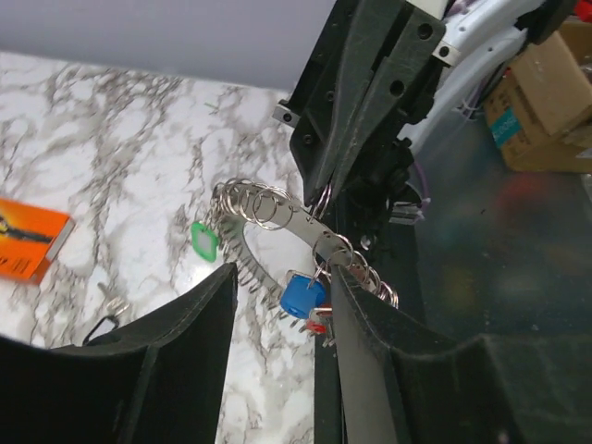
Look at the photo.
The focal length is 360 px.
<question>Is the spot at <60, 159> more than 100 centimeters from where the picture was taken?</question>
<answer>No</answer>
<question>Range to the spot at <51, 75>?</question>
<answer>65.8 centimeters</answer>
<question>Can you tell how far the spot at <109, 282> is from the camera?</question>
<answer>47.7 centimeters</answer>
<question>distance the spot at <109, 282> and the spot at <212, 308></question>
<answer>43.6 centimeters</answer>
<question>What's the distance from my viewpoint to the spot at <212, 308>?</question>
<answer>10.7 centimeters</answer>
